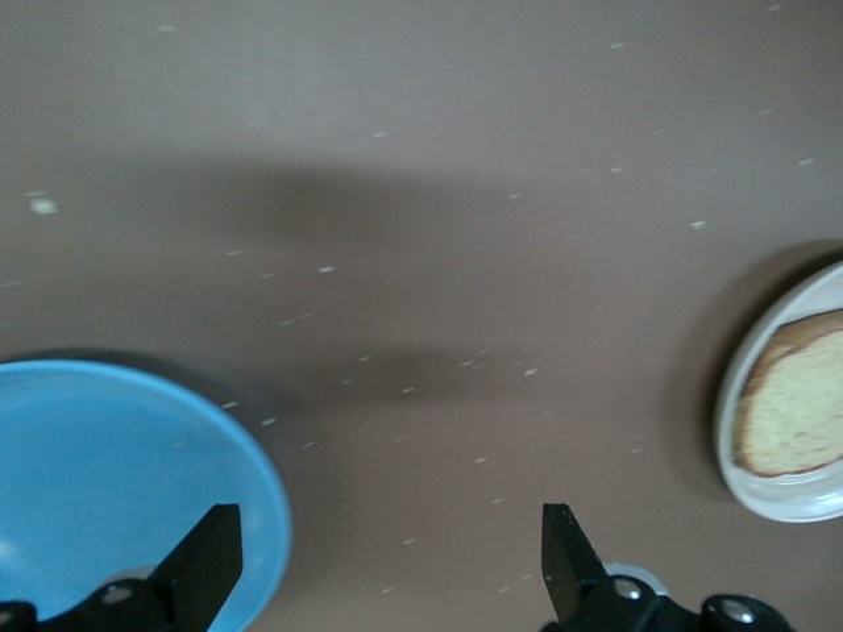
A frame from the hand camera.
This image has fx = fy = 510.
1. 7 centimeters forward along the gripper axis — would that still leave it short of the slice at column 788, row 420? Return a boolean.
True
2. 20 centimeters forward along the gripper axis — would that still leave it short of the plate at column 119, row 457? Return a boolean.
False
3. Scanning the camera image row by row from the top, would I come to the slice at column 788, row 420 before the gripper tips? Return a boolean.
True
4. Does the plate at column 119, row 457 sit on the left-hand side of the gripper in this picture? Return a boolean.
True
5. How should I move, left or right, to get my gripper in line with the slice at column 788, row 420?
Right
